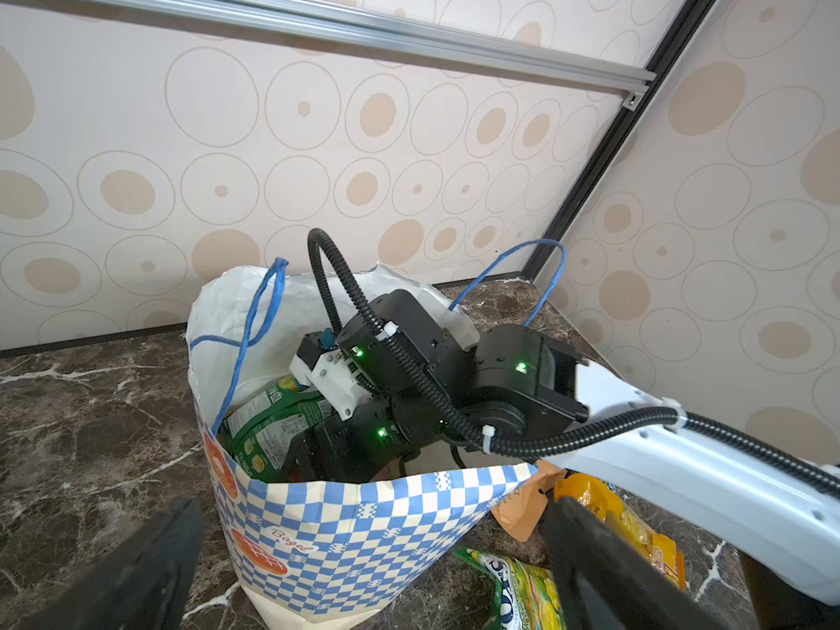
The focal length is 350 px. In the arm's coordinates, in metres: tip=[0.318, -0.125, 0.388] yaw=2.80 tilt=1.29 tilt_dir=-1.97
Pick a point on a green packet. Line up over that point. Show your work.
Green packet: at (526, 602)
Spot straight below the gripper: below the picture
Gap right in the picture ≈ 0.237 m
Gap up in the picture ≈ 0.041 m
Picture right, in the arm's axes = (cos(yaw), sin(yaw)) = (cos(2.80), sin(2.80)) = (-0.942, 0.335)
Picture up, in the arm's axes = (-sin(yaw), cos(yaw)) = (-0.335, -0.942)
Move = gap right × picture right + gap up × picture up = 0.237 × (-0.942, 0.335) + 0.041 × (-0.335, -0.942) = (-0.237, 0.041) m
Goal = tip + move = (0.318, -0.125) + (-0.237, 0.041) = (0.081, -0.084) m
Length of the move = √((-0.237)² + 0.041²) = 0.241 m
Lined up before the move (within 0.02 m)? 0.241 ≥ 0.02, so no
